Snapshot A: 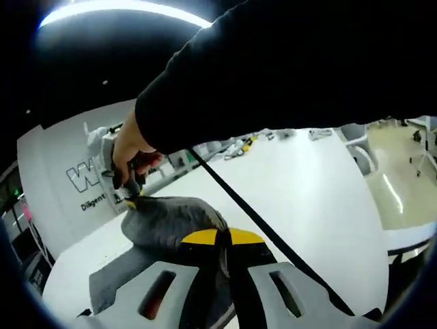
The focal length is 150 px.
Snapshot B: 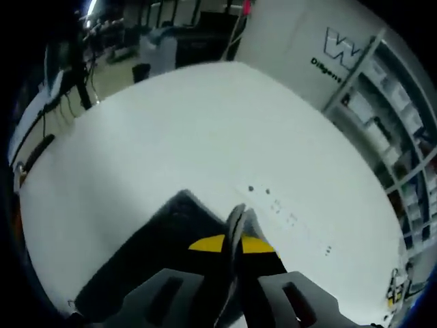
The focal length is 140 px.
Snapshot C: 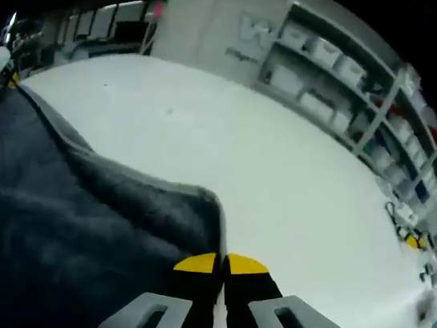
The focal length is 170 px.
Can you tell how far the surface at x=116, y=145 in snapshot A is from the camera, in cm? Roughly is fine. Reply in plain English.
About 17 centimeters from the camera.
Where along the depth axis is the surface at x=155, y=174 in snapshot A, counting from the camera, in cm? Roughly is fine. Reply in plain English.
Close to 247 centimeters.
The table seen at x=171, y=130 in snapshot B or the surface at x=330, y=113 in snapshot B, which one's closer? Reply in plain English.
The table seen at x=171, y=130 in snapshot B, it seems.
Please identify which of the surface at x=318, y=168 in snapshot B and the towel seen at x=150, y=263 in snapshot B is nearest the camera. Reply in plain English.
The towel seen at x=150, y=263 in snapshot B is closest.
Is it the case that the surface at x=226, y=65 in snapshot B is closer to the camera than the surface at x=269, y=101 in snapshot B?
No
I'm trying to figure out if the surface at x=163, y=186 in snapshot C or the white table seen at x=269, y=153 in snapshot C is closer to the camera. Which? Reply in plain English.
The surface at x=163, y=186 in snapshot C is the nearer one.
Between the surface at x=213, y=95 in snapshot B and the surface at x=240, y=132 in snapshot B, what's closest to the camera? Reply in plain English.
Looks like the surface at x=240, y=132 in snapshot B.
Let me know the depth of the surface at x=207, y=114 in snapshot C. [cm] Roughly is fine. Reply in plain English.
Depth: 34 centimeters.
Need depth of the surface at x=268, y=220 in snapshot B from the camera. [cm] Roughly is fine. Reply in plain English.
Maybe 24 centimeters.
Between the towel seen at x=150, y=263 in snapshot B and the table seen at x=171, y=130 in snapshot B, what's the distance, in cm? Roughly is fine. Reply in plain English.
Roughly 26 centimeters in a straight line.
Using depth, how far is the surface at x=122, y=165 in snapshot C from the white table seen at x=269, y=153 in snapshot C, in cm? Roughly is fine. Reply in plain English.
That's roughly 24 centimeters.
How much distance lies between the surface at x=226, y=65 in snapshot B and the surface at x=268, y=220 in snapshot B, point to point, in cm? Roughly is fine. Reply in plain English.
I'd say 69 centimeters.
